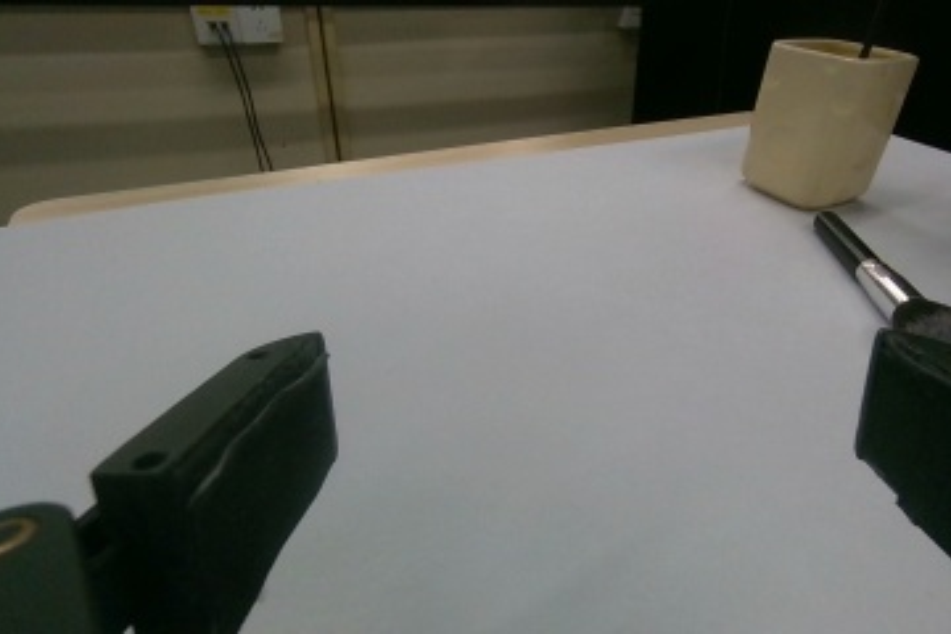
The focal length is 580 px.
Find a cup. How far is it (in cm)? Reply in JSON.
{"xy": [833, 93], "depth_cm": 38.8}
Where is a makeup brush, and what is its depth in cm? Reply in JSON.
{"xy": [917, 315], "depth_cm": 28.0}
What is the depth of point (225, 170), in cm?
136.8
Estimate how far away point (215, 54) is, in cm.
124.0
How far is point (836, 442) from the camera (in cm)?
23.7
